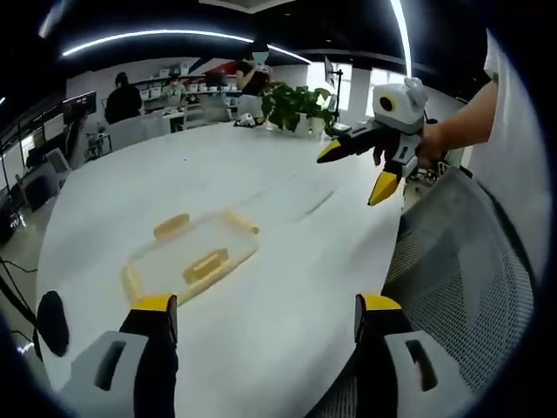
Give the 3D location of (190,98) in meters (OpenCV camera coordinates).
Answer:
(-2.155, -2.854, 3.703)

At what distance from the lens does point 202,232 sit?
26.3cm

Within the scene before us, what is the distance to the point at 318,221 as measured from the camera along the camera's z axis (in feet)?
1.014

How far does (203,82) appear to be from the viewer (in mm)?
3701

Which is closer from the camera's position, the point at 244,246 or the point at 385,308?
the point at 385,308

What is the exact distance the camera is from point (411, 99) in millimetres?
166

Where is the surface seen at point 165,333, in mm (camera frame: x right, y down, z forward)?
(-52, 58, 61)

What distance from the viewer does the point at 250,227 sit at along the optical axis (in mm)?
276

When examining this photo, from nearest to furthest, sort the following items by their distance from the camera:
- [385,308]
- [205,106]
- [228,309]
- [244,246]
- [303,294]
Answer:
[385,308], [228,309], [303,294], [244,246], [205,106]

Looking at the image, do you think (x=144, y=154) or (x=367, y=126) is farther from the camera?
(x=144, y=154)

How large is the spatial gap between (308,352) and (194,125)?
2760 mm

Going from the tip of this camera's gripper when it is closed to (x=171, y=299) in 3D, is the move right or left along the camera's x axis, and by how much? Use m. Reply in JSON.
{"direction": "left", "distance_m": 0.059}

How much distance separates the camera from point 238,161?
20.51 inches

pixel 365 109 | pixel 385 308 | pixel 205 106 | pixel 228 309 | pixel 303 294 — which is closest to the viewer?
pixel 385 308

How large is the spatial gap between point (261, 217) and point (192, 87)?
5061 millimetres

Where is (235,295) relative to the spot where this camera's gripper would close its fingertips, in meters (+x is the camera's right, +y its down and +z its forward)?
(-0.041, 0.043, 0.062)

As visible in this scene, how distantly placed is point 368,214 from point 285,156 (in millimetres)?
346

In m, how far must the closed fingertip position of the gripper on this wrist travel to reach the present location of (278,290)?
0.083

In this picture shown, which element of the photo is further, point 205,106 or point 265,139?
point 205,106

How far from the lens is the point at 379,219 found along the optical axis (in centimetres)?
32.9

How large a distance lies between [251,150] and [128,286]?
0.562 meters

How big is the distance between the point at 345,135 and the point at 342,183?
20.2cm

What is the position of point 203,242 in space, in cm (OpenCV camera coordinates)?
(-10.2, 4.5, 24.7)

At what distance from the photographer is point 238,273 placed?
0.213 meters

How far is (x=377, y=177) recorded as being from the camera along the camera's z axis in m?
0.524

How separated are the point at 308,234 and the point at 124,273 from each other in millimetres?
280

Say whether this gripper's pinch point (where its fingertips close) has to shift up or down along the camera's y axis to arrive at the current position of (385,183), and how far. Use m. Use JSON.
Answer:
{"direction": "up", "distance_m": 0.084}
